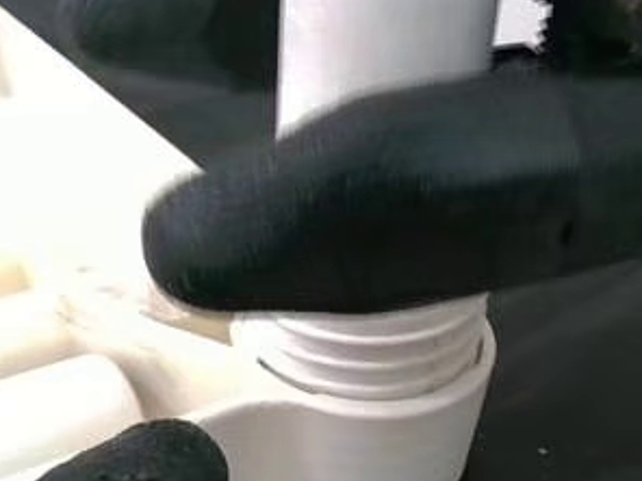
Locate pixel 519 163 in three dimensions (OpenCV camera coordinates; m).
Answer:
(0.022, -0.008, 0.098)

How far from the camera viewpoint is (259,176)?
0.096 m

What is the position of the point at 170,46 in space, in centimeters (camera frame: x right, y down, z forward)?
(-2.7, -3.5, 17.1)

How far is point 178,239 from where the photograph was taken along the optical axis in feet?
0.328

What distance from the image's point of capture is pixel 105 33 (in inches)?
6.69

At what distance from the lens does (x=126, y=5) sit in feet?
0.546

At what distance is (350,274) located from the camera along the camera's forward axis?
99 mm

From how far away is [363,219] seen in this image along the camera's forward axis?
0.094 metres

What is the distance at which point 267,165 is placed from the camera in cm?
9.6

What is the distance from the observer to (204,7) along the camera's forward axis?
16.6 cm

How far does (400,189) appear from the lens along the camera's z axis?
9.4 cm
